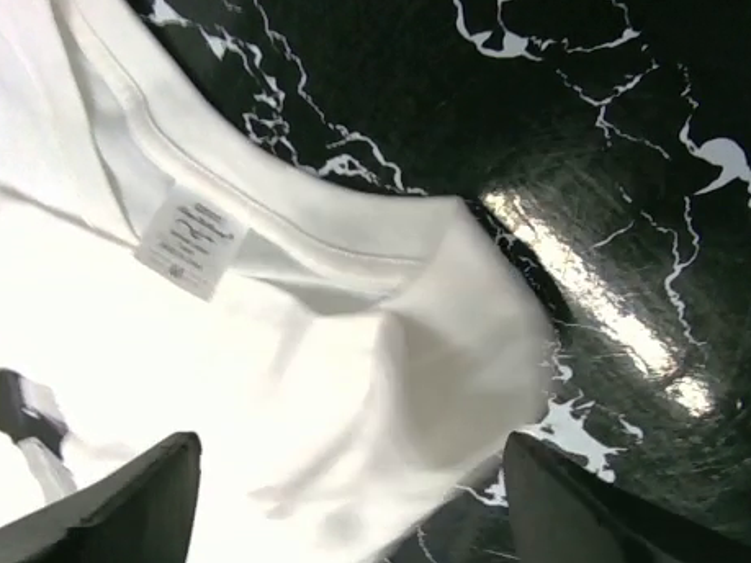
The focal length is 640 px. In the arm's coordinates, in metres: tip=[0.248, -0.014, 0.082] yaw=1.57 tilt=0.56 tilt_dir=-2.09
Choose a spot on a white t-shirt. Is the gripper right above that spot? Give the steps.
White t-shirt: at (15, 128)
Spot straight below the gripper: (461, 310)
Error right in the picture ≈ -0.185 m
Error up in the picture ≈ 0.035 m
Picture right, in the arm's axes = (cos(yaw), sin(yaw)) = (cos(1.57), sin(1.57)) = (0.001, 1.000)
Picture up, in the arm's axes = (-sin(yaw), cos(yaw)) = (-1.000, 0.001)
Move = error right · picture right + error up · picture up = -0.185 · (0.001, 1.000) + 0.035 · (-1.000, 0.001) = (-0.035, -0.185) m
Target = tip + move = (0.248, -0.014) + (-0.035, -0.185) = (0.213, -0.199) m
Distance to move = √((-0.035)² + (-0.185)²) = 0.188 m
Lined up (within 0.02 m)? 0.188 ≥ 0.02, so no
